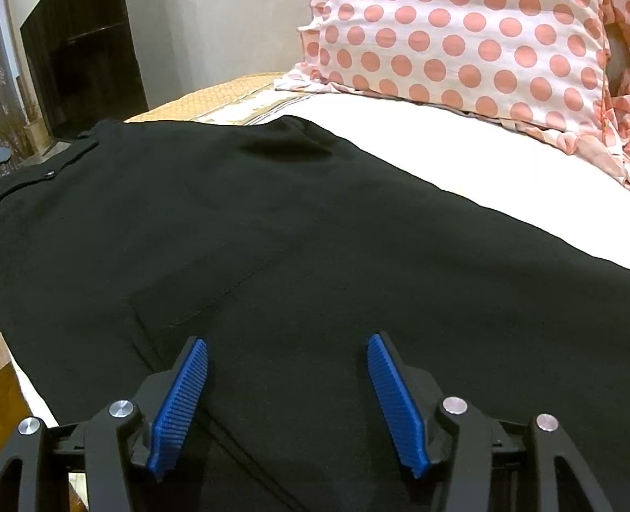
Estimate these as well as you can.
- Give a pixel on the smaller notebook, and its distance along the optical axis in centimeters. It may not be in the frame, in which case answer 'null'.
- null
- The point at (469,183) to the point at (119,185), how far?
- roughly 28 cm
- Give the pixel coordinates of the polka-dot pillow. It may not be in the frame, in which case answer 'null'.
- (506,12)
